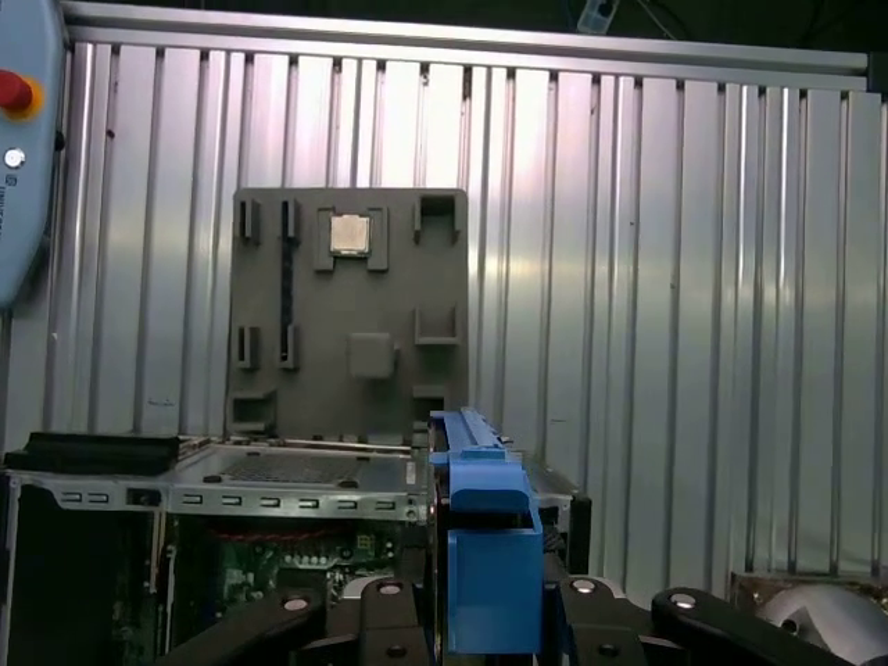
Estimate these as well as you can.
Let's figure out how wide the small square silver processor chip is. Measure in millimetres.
Approx. 33 millimeters.
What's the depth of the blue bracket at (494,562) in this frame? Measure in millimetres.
Approx. 118 millimeters.
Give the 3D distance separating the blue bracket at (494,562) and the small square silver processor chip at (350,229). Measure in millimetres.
Approx. 395 millimeters.
